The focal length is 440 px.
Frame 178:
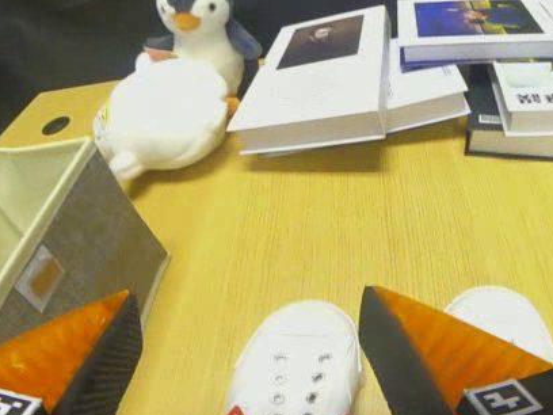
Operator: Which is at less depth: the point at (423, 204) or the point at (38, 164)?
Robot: The point at (38, 164)
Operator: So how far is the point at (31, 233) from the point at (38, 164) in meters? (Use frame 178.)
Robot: Around 0.125 m
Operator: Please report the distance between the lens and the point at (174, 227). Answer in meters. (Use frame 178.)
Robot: Around 0.463 m
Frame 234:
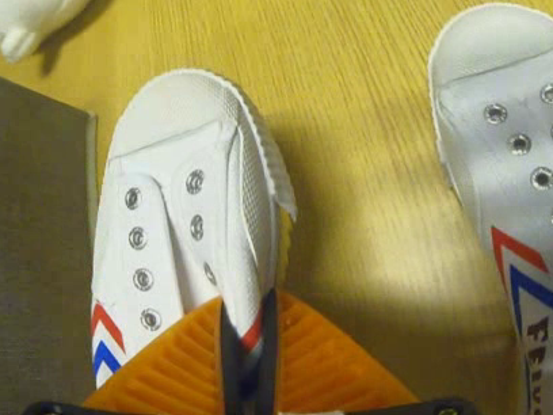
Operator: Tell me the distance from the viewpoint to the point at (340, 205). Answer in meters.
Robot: Around 0.241 m
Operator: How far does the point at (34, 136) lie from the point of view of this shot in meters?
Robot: Around 0.277 m
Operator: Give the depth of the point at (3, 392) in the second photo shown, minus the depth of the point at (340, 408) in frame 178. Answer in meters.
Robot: -0.051 m
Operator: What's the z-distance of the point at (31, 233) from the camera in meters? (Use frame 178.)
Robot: Around 0.253 m
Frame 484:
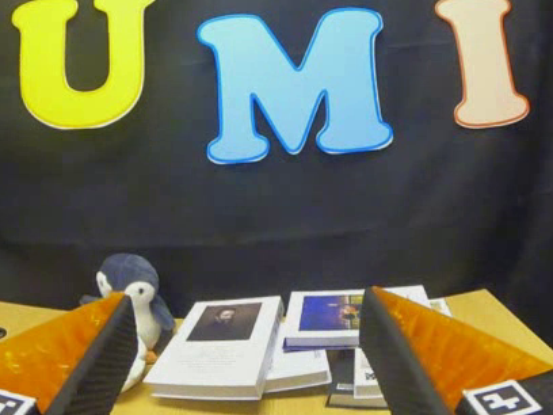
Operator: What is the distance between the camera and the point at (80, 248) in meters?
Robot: Around 0.888 m
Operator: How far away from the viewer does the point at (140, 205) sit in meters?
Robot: Around 0.863 m
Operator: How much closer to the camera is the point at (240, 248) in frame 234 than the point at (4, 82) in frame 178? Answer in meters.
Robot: 0.756 m
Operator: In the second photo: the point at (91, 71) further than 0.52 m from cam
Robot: No
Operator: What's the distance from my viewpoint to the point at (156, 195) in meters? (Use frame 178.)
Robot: Around 0.503 m
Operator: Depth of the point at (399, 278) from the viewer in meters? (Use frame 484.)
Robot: Around 0.897 m
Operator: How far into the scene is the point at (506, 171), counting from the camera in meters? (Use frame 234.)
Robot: Around 0.161 m
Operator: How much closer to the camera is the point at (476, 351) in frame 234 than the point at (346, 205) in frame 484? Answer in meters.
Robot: 0.660 m
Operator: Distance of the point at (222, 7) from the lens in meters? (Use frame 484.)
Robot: Around 0.767 m
